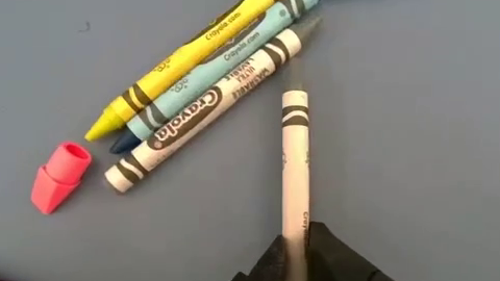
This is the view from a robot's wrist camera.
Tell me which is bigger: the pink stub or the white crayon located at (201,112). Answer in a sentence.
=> The bigger one is the white crayon.
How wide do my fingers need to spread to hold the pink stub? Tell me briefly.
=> Just about 1.1 centimeters.
